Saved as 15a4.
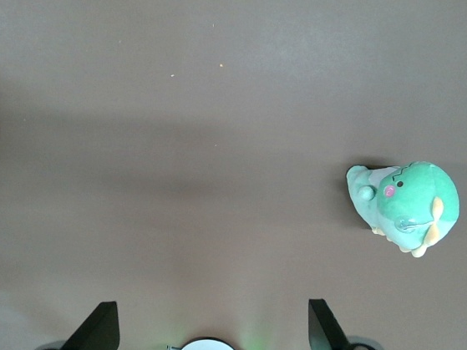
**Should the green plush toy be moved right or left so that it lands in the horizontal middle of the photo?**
left

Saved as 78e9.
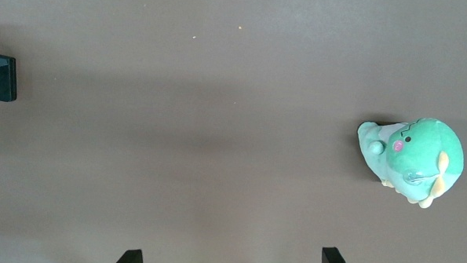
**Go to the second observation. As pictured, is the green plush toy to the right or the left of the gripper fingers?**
right

